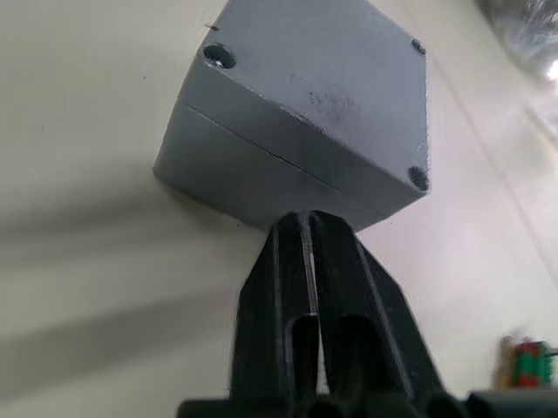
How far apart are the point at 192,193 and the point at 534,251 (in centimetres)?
25.1

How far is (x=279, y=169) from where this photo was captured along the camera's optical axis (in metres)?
0.098

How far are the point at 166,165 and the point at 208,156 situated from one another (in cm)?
1.6

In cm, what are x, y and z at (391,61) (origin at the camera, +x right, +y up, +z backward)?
(4.0, 5.2, -12.1)

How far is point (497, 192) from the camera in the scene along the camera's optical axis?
250 mm

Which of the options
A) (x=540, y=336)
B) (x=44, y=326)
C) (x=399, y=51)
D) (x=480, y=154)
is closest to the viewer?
(x=44, y=326)

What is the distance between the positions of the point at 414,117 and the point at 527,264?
7.36 inches

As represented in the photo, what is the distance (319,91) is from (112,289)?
0.078 metres

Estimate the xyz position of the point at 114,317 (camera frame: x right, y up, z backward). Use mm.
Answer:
(-44, -30, -91)

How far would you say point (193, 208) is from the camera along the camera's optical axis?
0.377 feet

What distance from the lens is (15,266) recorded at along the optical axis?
0.274ft

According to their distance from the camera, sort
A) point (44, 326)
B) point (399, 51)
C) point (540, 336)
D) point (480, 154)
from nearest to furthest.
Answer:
point (44, 326), point (399, 51), point (540, 336), point (480, 154)

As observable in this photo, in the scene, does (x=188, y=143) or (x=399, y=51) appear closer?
(x=188, y=143)

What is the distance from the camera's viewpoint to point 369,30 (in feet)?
0.403

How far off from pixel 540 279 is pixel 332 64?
22.7cm

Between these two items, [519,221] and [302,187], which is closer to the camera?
[302,187]

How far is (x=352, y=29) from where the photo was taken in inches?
4.63

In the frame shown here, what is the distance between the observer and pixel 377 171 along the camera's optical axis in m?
0.094

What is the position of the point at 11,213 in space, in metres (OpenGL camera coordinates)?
(-0.070, -0.002, -0.087)

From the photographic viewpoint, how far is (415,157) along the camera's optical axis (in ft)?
0.330

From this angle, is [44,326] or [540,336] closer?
[44,326]

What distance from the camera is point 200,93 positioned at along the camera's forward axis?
8.4cm
